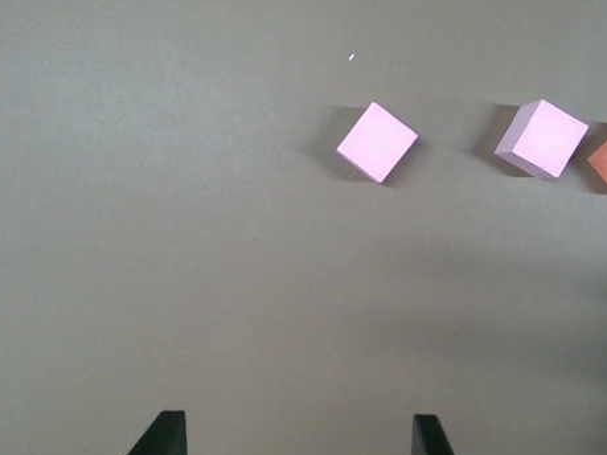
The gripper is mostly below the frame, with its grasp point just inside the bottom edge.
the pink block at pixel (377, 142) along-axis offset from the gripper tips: 39.1 cm
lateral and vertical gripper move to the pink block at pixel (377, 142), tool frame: right: 5.9 cm, up: 15.0 cm
